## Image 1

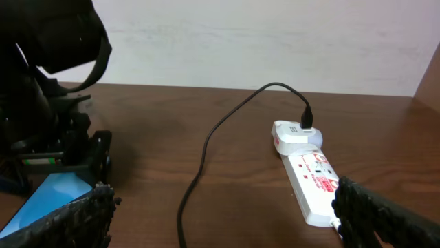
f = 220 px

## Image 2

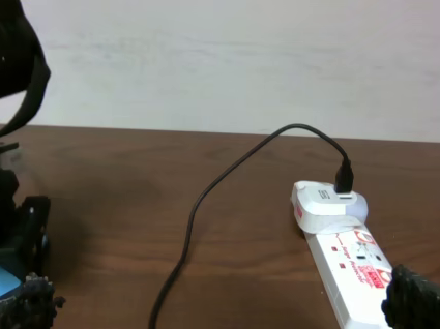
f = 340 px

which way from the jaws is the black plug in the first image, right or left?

right

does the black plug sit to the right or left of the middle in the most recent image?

right

